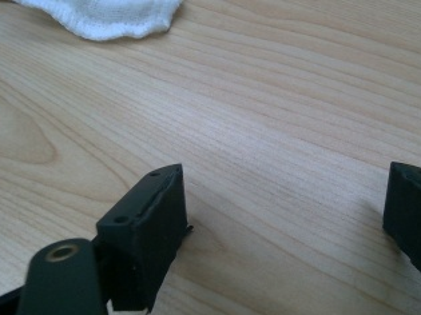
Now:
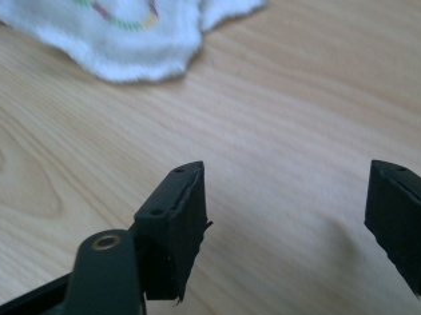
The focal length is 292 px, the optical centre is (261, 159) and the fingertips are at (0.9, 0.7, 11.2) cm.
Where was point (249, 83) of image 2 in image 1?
[233, 33]
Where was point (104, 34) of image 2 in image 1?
out of view
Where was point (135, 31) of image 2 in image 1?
out of view
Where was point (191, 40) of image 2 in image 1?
out of view
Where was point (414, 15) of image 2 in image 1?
out of view
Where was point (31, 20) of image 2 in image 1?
out of view
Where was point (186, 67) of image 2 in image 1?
[170, 23]
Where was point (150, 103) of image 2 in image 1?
[136, 57]
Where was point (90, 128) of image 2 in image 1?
[78, 83]
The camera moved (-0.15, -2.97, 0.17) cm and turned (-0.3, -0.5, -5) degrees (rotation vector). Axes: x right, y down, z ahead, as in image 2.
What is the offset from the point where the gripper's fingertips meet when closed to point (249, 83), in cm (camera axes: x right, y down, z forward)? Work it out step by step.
Match in image 1: (233, 33)
Lens distortion: small
Without the rotation = (233, 33) rotated by (0.3, 0.5, 5) degrees = (247, 29)
Parallax in y = 29 - 83 = -54 px
Pixels from centre = 29 - 159 = -130 px
Depth = (focal length * move down - pixels from centre * move ahead) / parallax = (292 * (-2.97) - (-130) * 0.17) / (-54) = (-867.24 - (-22.1)) / (-54) = -845.14 / (-54) = 15.7 cm
Right of the camera = (x - centre x) * depth / focal length = (249 - 261) * 15.7 / 292 = -0.6 cm
Down from the camera = (y - centre y) * depth / focal length = (83 - 159) * 15.7 / 292 = -4.1 cm
Offset = (right, down, depth) - fingertips = (-0.6, -4.1, 15.7) - (0.9, 0.7, 11.2) = (-1.5, -4.8, 4.5) cm
Between the fingers? no
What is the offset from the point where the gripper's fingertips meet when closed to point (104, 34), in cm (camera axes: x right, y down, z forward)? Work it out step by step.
Match in image 1: out of view, so can't triangulate
Depth by eye ~ 15.2 cm
Right of the camera = (x - centre x) * depth / focal length = (104 - 261) * 15.2 / 292 = -8.2 cm
Down from the camera = (y - centre y) * depth / focal length = (34 - 159) * 15.2 / 292 = -6.5 cm
Offset = (right, down, depth) - fingertips = (-8.2, -6.5, 15.2) - (0.9, 0.7, 11.2) = (-9.1, -7.2, 4.0) cm
Between the fingers? no
